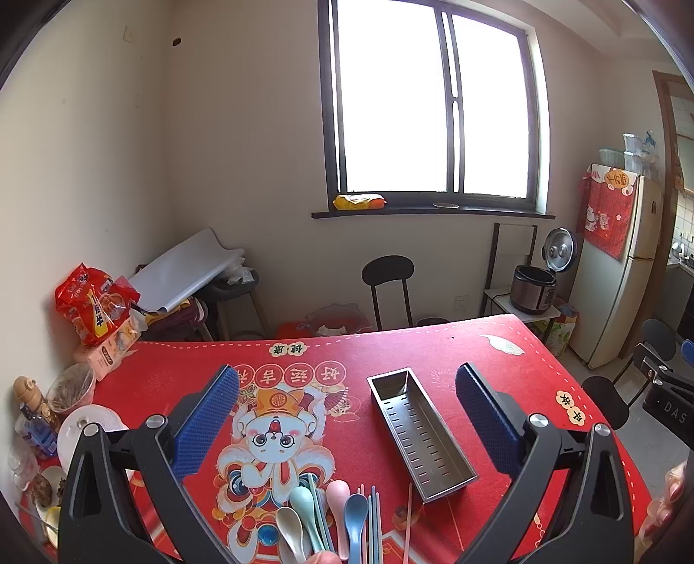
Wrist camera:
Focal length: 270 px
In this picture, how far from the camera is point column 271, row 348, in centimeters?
Around 68.1 cm.
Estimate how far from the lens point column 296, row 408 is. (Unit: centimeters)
50.2 cm or so.
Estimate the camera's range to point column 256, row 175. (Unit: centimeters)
Close to 116.1 cm.
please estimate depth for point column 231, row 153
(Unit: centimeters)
Around 109.4 cm.
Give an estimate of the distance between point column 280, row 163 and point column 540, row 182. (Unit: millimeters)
Best guess: 1647 mm.
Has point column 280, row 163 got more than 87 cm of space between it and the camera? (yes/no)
yes
